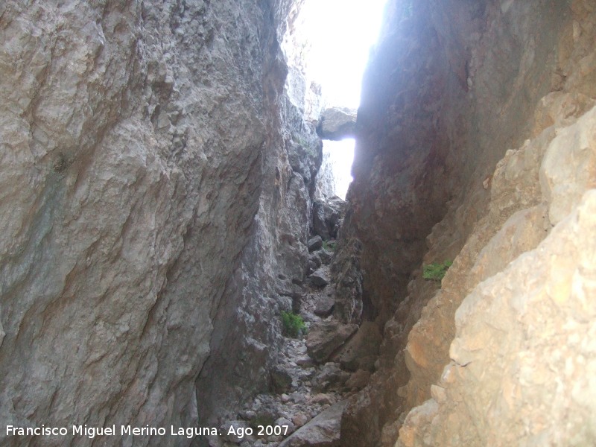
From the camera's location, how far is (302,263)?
14.0 m

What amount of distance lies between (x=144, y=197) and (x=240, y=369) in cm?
477

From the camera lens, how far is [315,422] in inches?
275

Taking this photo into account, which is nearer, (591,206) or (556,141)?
(591,206)

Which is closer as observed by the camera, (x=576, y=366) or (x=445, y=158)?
(x=576, y=366)

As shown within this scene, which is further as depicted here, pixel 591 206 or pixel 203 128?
pixel 203 128

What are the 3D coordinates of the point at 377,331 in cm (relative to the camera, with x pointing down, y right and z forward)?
(235, 173, 954)

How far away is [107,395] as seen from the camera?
159 inches

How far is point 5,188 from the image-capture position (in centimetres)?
291

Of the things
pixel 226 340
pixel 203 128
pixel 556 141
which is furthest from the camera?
pixel 226 340

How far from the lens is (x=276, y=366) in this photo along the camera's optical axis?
8.96 metres

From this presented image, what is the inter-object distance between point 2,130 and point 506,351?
10.5ft

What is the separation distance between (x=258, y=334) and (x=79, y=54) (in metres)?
6.69

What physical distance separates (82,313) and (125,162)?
1.35 metres

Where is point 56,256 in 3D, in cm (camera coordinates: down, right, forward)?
(26, -189, 343)

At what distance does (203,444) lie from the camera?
6.27 m

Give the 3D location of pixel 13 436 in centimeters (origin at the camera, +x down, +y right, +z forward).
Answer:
(150, -200, 307)

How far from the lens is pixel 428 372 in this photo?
3643 mm

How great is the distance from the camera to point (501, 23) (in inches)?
196

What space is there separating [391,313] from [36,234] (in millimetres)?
7252

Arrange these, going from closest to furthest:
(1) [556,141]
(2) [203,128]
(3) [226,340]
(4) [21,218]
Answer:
1. (1) [556,141]
2. (4) [21,218]
3. (2) [203,128]
4. (3) [226,340]

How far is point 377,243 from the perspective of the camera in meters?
9.77

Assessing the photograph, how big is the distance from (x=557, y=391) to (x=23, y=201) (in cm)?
326
